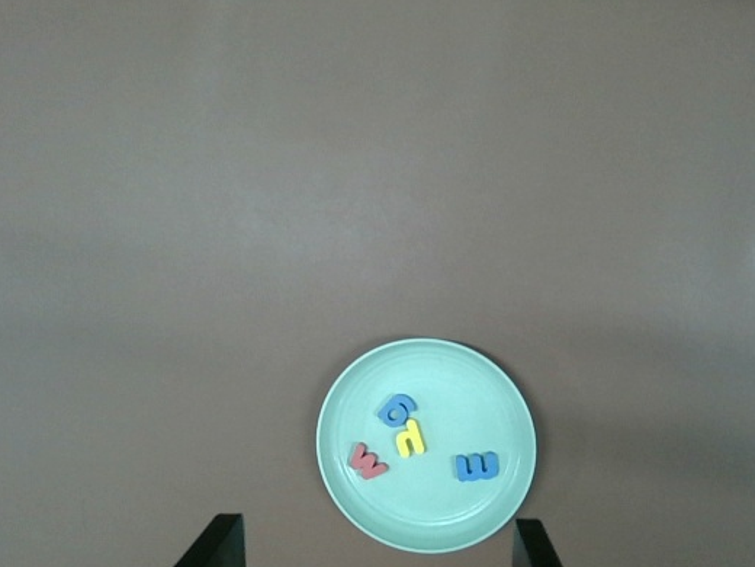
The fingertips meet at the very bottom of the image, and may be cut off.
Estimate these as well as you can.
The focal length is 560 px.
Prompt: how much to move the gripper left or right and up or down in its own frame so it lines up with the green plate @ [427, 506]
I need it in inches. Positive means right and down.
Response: +0.9, +5.0

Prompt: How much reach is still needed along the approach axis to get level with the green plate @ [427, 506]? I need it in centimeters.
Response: 36.1

